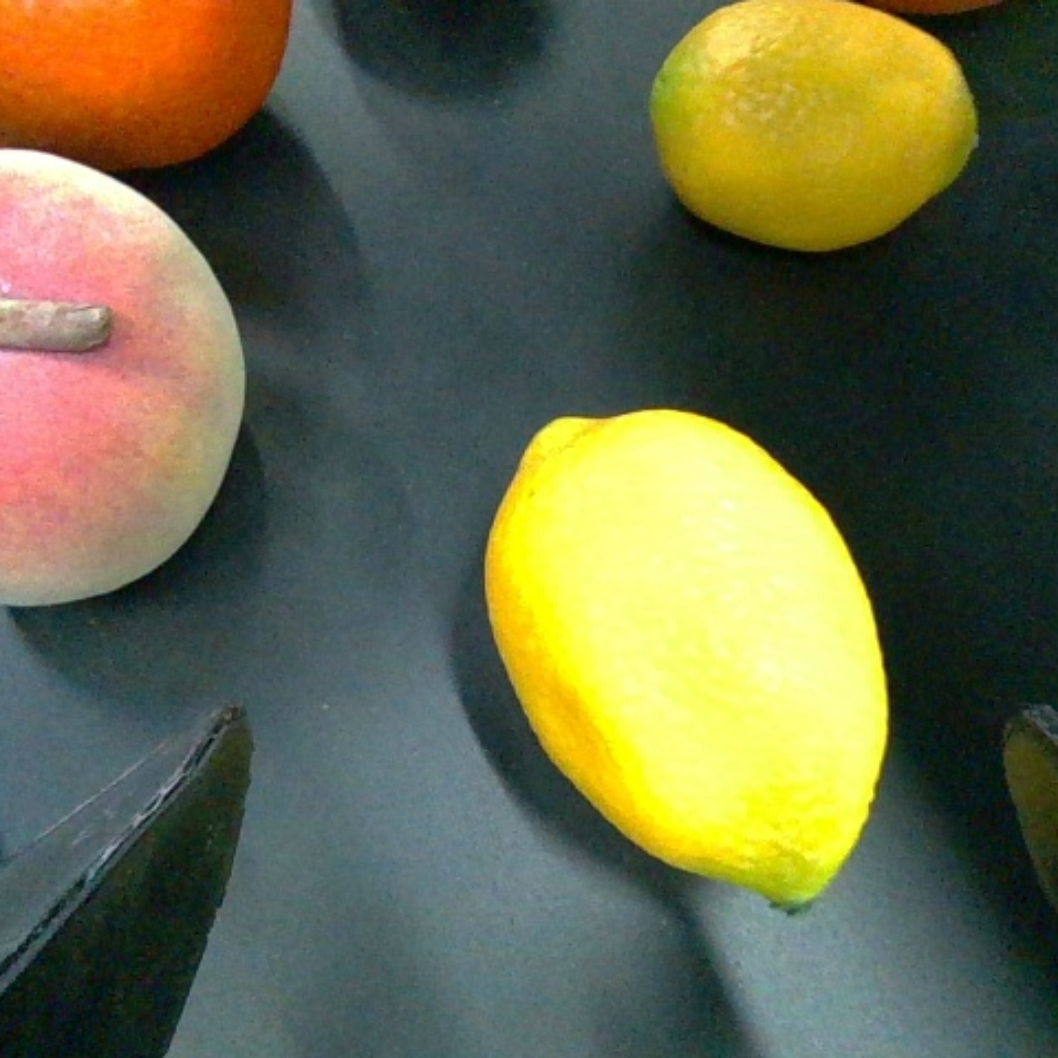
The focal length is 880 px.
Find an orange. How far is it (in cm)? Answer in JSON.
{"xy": [95, 82], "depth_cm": 17.8}
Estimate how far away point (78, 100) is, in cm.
18.0
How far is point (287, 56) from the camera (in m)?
0.24
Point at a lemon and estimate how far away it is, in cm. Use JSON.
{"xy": [684, 627], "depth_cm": 13.6}
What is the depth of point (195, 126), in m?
0.20
